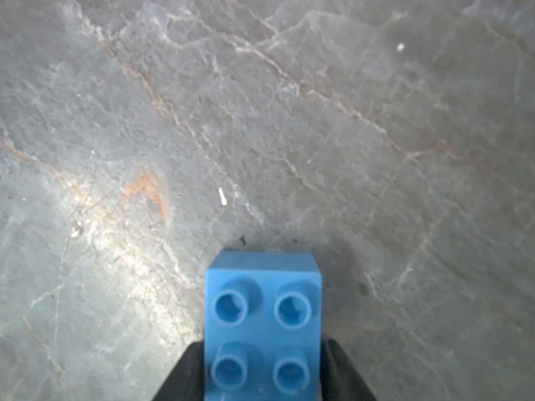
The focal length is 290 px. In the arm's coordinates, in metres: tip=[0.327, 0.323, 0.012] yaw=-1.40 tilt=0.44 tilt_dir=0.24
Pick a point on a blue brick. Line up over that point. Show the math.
Blue brick: at (262, 336)
Going straight down, the gripper lands at: (264, 355)
Error right in the picture ≈ 0.000 m
Error up in the picture ≈ 0.015 m
Picture right, in the arm's axes = (cos(yaw), sin(yaw)) = (cos(-1.40), sin(-1.40)) = (0.170, -0.985)
Picture up, in the arm's axes = (-sin(yaw), cos(yaw)) = (0.985, 0.170)
Move = error right * picture right + error up * picture up = 0.000 * (0.170, -0.985) + 0.015 * (0.985, 0.170) = (0.015, 0.003) m
New position = tip + move = (0.327, 0.323) + (0.015, 0.003) = (0.342, 0.326) m
Distance to move = sqrt(0.015^2 + 0.003^2) = 0.015 m
Lined up before the move (within 0.02 m)? 0.015 < 0.02, so yes
